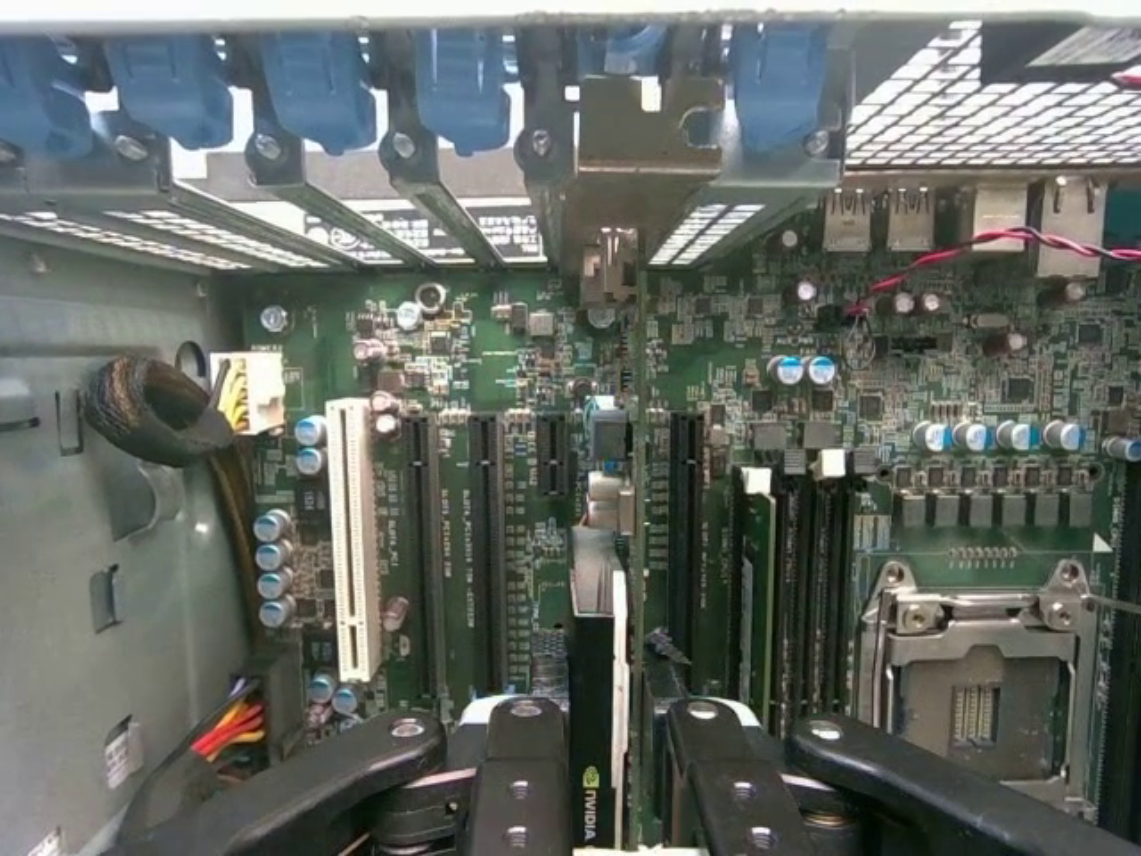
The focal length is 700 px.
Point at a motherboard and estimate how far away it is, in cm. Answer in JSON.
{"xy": [822, 491], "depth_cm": 21.0}
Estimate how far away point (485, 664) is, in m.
0.224
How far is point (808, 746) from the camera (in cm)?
9.6
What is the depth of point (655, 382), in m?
0.216
